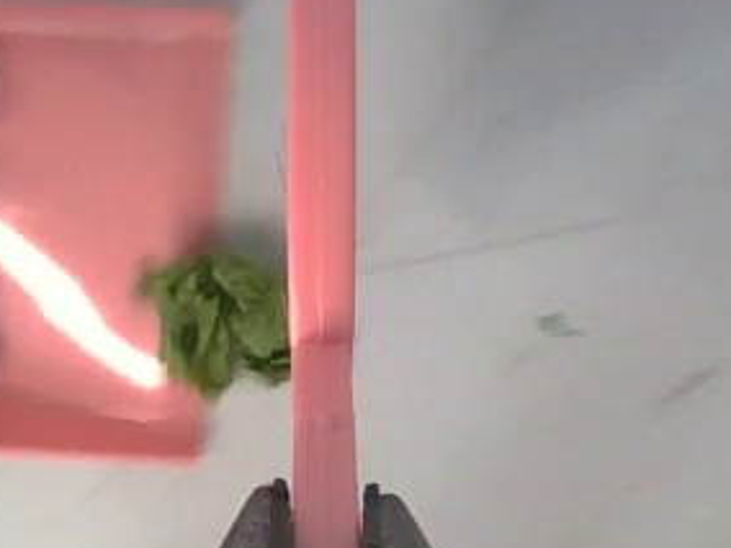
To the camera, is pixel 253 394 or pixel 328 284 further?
pixel 253 394

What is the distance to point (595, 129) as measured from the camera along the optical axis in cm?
32.4

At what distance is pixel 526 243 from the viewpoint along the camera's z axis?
33.7cm

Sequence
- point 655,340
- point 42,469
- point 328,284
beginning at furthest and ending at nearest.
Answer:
point 42,469, point 655,340, point 328,284

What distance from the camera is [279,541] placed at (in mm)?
115

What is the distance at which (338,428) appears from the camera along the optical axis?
135mm

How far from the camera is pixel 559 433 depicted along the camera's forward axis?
1.175 ft

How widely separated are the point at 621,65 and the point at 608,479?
134 mm

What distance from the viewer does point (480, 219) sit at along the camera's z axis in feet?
1.10

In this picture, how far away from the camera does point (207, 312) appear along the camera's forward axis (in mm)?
337

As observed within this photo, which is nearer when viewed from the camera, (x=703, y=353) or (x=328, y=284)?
(x=328, y=284)

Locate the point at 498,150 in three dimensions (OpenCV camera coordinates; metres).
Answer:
(0.038, -0.035, 0.328)

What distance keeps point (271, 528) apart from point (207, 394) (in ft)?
0.80

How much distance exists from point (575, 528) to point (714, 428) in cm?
5.7

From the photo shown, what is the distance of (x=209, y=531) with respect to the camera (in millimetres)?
383

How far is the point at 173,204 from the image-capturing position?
13.47 inches

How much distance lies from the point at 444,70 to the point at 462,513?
14.7 cm

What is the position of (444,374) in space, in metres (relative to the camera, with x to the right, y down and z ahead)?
(0.025, 0.033, 0.354)

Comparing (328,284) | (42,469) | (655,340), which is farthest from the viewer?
(42,469)

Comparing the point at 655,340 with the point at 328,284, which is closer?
the point at 328,284

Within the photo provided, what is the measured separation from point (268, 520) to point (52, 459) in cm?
27.6

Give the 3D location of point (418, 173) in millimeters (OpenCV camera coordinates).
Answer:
(15, -29, 333)

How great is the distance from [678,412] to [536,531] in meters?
0.06
